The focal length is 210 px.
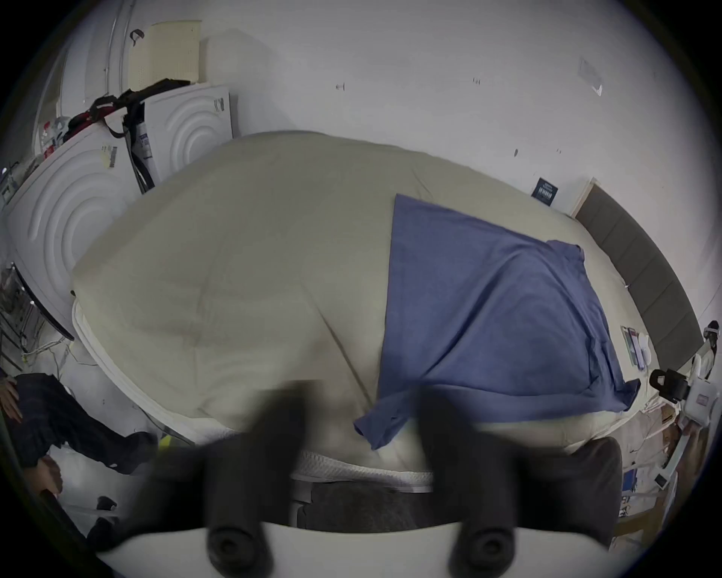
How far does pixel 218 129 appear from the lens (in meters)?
0.708

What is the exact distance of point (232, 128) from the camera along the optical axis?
822mm

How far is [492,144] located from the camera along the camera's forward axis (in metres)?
0.823

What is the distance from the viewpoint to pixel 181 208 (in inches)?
16.75

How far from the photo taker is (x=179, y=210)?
0.419 metres

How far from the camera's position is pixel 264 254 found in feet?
1.165

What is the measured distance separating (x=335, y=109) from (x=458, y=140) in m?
0.662

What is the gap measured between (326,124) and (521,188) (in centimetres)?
116.2

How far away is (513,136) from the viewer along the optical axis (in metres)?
0.747

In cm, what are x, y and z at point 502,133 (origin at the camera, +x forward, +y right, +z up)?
(75.9, 74.1, 82.2)

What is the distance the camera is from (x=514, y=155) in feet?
2.692

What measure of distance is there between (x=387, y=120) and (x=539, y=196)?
99.3cm

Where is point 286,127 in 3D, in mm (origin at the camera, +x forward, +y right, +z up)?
(944, -429, 929)

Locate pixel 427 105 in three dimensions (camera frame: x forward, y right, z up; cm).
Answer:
(77.2, 32.8, 91.6)

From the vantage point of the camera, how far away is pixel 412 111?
0.808 metres

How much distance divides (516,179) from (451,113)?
0.520 meters
